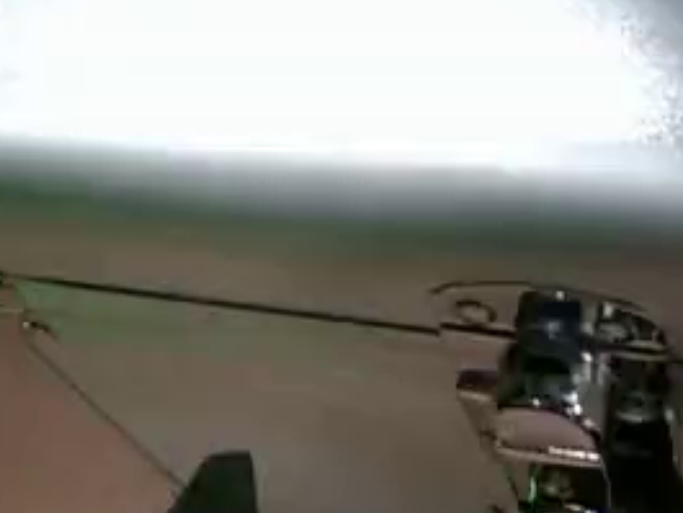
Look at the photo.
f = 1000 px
1. Are the camera and the latch at pixel (560, 421) separated by more than 20 cm?
no
2. Straight-line distance, the latch at pixel (560, 421) to the spot at pixel (604, 86)? No need to be exact.
The distance is about 5 cm.
3. I'd like the distance from the camera to the spot at pixel (604, 86). No need to be exact.
The camera is 14 cm from the spot at pixel (604, 86).
4. the spot at pixel (351, 421) vs the spot at pixel (609, 462), which is further away
It's the spot at pixel (351, 421).
5. In this picture, how far from the camera is the spot at pixel (395, 78)? No need to be exact.
The depth is 15 cm.
